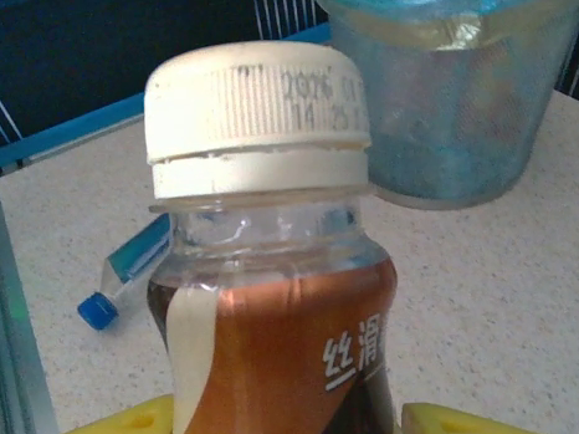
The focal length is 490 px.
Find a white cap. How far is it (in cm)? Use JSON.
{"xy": [247, 117], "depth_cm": 5.7}
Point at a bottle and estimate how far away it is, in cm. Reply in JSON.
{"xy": [272, 289], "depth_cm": 5.6}
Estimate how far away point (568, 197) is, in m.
0.515
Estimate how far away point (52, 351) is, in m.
0.451
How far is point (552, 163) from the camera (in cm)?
55.5
